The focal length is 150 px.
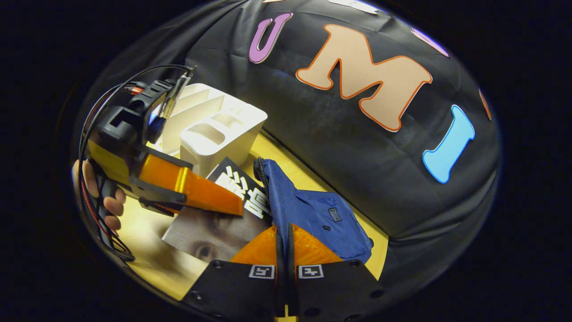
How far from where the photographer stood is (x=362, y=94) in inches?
12.83

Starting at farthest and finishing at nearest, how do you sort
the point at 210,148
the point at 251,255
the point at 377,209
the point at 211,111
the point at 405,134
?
the point at 377,209 > the point at 211,111 > the point at 405,134 > the point at 210,148 > the point at 251,255

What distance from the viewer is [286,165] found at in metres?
0.570

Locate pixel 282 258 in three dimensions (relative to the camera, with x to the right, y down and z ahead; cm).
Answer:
(-0.4, 7.5, 8.1)

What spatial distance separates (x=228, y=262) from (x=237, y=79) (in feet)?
2.199

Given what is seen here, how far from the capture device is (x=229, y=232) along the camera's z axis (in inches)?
4.98

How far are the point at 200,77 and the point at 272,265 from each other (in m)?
0.826

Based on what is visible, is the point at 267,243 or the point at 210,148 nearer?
the point at 267,243

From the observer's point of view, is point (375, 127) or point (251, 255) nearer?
point (251, 255)

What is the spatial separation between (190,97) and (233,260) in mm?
521

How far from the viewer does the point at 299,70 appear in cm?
37.1

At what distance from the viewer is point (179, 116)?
0.276m

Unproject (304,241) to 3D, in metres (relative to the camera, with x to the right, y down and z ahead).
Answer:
(0.015, 0.073, 0.103)

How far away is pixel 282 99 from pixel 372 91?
1.064 feet

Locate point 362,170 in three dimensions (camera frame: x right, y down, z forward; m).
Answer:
(0.265, 0.022, 0.454)

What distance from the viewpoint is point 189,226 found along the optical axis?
0.326 ft

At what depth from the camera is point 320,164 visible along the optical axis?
0.550 m

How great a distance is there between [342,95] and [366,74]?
0.113 meters

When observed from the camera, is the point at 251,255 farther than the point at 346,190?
No

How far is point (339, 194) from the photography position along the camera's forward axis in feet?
1.852

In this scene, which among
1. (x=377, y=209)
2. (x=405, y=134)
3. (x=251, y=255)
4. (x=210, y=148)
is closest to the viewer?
(x=251, y=255)

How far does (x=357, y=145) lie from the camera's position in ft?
1.396

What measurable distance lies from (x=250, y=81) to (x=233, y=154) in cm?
40.0
